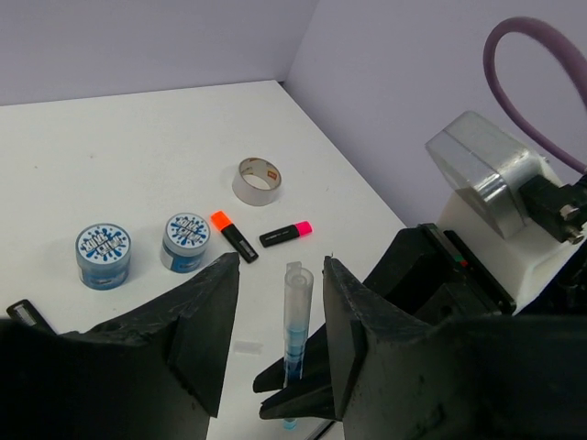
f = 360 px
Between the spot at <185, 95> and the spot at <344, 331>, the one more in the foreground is the spot at <344, 331>.
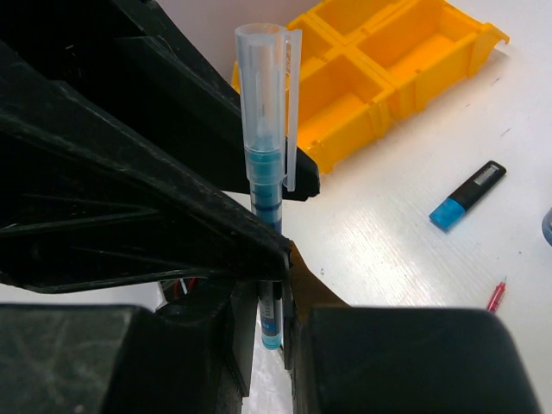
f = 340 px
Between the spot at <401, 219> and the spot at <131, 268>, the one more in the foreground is the spot at <131, 268>.
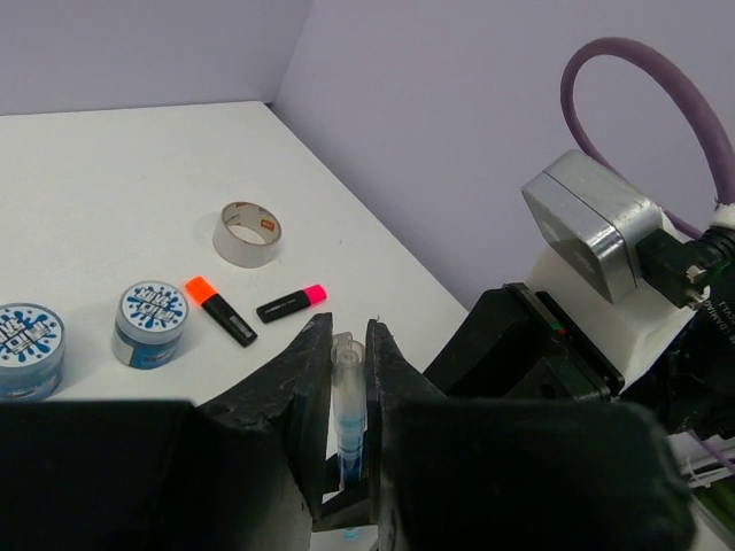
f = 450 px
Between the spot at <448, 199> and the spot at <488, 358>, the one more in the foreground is the spot at <488, 358>.
